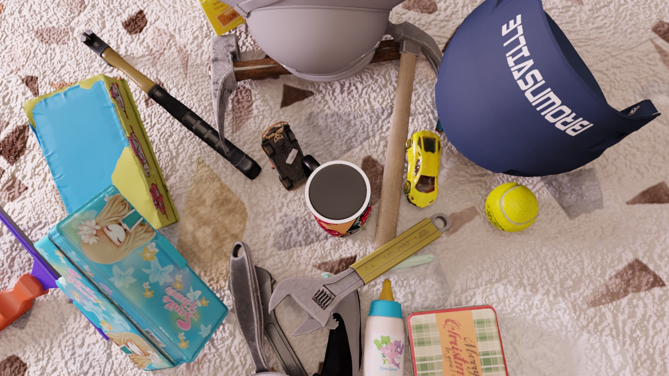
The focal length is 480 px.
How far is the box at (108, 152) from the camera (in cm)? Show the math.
Opposite edges: (98, 74), (157, 229)
True span ≈ 22.7 cm
Span in the image = √((157 - 98)² + (229 - 74)²) = 166 px
Depth = focal length · true span / span in the image = 480 · 22.7 / 166 = 65.6 cm
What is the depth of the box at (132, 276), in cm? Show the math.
Opposite edges: (66, 217), (199, 352)
True span ≈ 24.4 cm
Span in the image = √((199 - 66)² + (352 - 217)²) = 190 px
Depth = focal length · true span / span in the image = 480 · 24.4 / 190 = 61.6 cm
